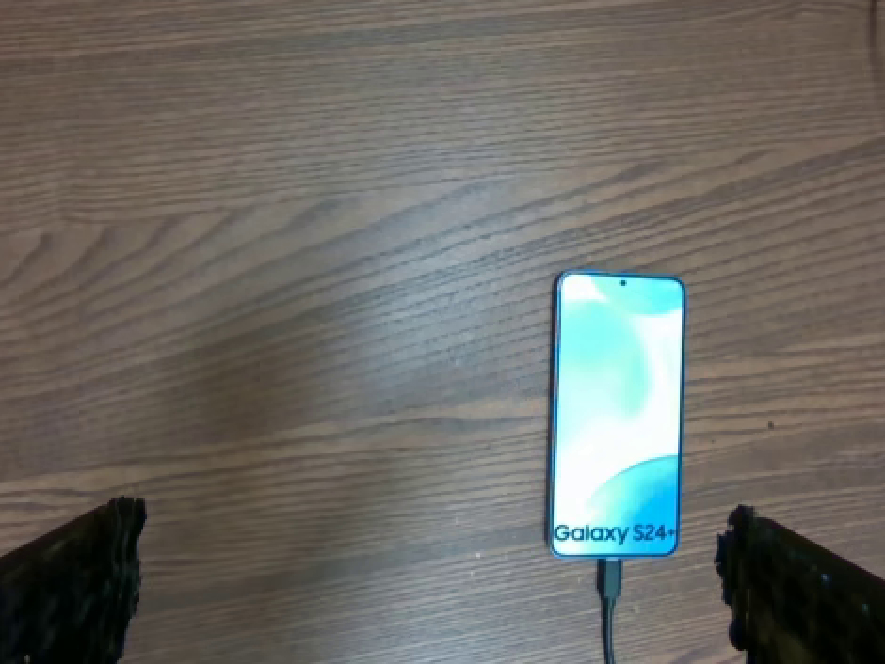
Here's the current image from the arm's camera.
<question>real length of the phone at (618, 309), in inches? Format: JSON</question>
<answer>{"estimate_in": 6.1}</answer>
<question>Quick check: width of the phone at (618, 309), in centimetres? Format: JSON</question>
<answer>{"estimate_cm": 7.4}</answer>
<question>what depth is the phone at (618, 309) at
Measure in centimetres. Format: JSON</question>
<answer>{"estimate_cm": 34.0}</answer>
